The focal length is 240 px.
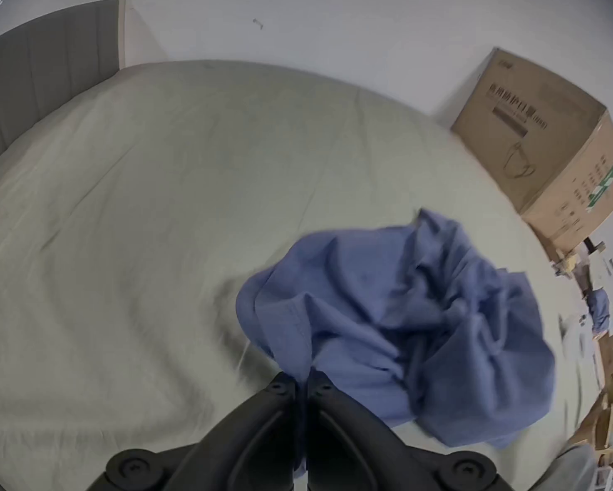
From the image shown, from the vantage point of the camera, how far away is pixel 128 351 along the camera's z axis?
0.127 metres

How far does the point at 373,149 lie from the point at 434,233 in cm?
21.2

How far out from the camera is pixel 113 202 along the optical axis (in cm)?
20.1

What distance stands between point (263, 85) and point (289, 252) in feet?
1.788

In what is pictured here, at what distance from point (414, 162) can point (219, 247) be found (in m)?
0.409

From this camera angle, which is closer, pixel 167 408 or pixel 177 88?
pixel 167 408

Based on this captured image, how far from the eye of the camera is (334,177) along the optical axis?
309 millimetres

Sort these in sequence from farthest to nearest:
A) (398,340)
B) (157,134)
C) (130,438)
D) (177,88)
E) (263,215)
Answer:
(177,88) > (157,134) > (263,215) > (398,340) > (130,438)

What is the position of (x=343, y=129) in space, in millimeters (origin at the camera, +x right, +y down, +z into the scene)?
(73, -227, 428)

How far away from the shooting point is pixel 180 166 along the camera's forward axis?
0.837 ft

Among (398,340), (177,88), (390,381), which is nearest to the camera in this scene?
(390,381)

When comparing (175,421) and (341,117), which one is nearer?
(175,421)

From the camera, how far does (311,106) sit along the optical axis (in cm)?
47.4

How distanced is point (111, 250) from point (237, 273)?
124 millimetres

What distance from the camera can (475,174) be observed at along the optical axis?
571 millimetres

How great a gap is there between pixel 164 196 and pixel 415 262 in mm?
270

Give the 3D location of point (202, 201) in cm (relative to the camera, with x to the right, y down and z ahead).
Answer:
(-10.6, -4.7, 22.8)

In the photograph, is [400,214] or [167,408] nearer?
[167,408]

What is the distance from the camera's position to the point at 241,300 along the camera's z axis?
0.548 ft

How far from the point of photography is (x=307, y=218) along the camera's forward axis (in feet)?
0.816

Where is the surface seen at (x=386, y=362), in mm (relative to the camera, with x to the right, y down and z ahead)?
(64, 90, 164)

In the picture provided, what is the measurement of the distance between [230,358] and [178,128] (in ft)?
1.123

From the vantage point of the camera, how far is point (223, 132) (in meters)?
0.322
